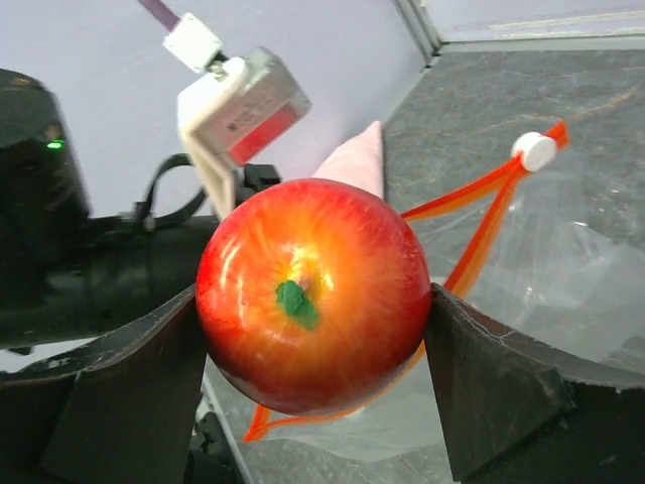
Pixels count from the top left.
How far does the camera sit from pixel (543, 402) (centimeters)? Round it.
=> 6 cm from the camera.
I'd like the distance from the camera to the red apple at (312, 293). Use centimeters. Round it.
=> It's 11 cm away.
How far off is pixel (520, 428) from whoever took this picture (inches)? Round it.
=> Estimated at 3 in.
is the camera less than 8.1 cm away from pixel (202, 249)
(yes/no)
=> no
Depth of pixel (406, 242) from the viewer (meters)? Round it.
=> Around 0.12 m.
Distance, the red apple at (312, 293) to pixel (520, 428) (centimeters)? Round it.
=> It comes to 6 cm.
